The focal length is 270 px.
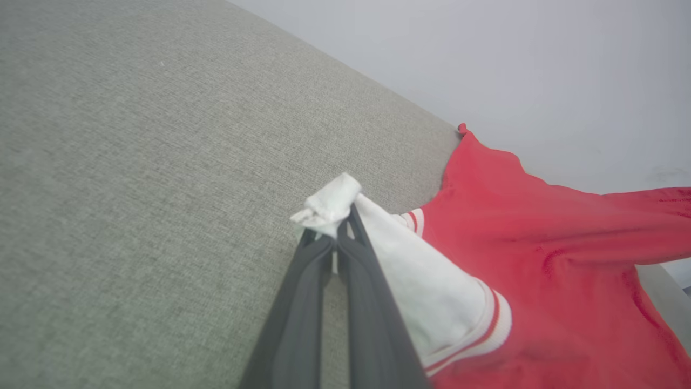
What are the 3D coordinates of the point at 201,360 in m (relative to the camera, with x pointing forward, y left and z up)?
(0.106, 0.060, -0.073)

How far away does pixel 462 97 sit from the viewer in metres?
0.583

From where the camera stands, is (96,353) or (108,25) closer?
(96,353)

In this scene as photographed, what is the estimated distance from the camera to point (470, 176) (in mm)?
269

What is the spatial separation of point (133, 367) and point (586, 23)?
741 mm

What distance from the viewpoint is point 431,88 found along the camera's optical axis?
584 mm

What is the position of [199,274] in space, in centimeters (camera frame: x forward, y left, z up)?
(12.2, 6.9, -4.2)

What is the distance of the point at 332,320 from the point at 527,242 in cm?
19.8

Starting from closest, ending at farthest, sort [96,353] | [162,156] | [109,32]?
[96,353] → [162,156] → [109,32]

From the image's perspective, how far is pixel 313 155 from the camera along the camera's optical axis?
0.203 m

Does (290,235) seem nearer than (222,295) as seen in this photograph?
No

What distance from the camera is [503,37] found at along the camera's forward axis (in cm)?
49.8

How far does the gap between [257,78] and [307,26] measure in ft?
1.293

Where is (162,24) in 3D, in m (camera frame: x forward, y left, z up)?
(0.241, 0.176, 0.155)

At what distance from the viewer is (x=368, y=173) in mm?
218

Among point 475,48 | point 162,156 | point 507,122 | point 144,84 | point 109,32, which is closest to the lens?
point 162,156

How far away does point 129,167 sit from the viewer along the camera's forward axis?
137 mm

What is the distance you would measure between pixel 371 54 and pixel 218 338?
0.582 metres

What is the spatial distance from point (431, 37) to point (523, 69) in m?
0.202

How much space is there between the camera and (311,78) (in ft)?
0.955

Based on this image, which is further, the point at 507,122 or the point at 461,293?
the point at 507,122

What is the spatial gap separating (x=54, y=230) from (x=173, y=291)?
58mm

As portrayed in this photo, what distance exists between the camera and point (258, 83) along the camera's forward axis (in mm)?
235
